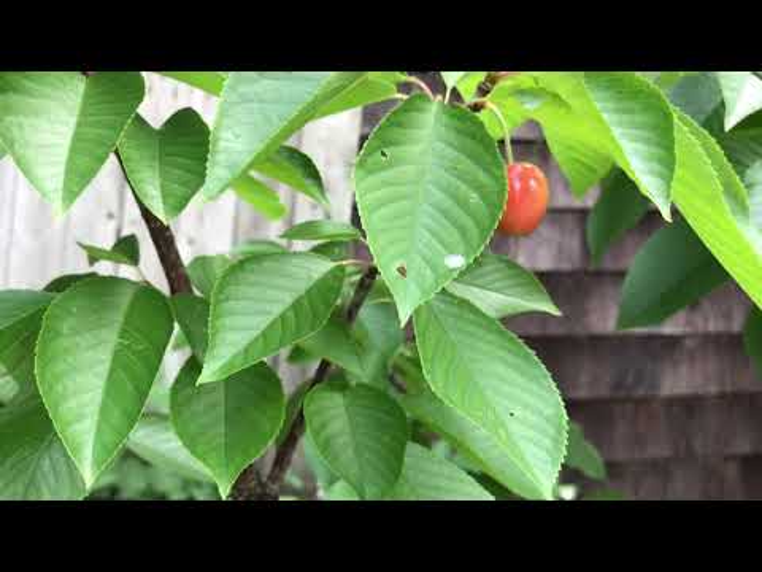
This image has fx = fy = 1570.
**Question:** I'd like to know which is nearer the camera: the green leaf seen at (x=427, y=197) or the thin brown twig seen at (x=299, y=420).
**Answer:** The green leaf

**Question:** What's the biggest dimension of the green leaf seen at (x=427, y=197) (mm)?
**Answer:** 61mm

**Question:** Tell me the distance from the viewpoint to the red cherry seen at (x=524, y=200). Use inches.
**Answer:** 22.1in

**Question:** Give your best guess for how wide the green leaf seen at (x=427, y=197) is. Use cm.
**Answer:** 4.1cm

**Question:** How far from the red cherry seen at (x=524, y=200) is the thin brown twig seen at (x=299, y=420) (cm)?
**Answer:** 11.2cm

